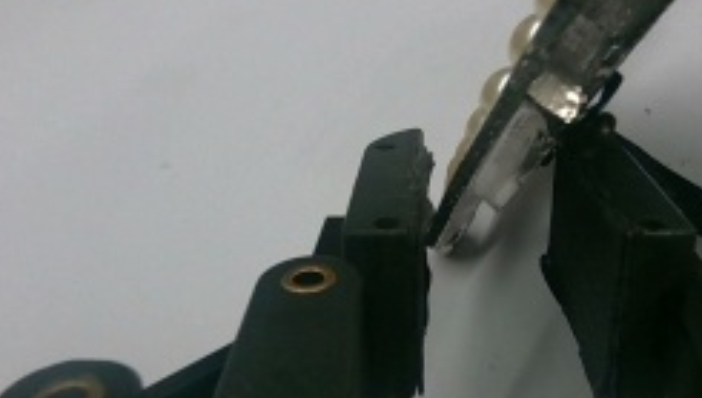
(1) How far from the camera would you say the spot at pixel 482,264 is?
Solution: 15.6 cm
(2) Distance, the spot at pixel 646,150 to the spot at pixel 173,267?
Solution: 13.5 cm
(3) Let me know whether the spot at pixel 224,181 is farther from the camera than 32 cm. Answer yes or no.
Solution: no
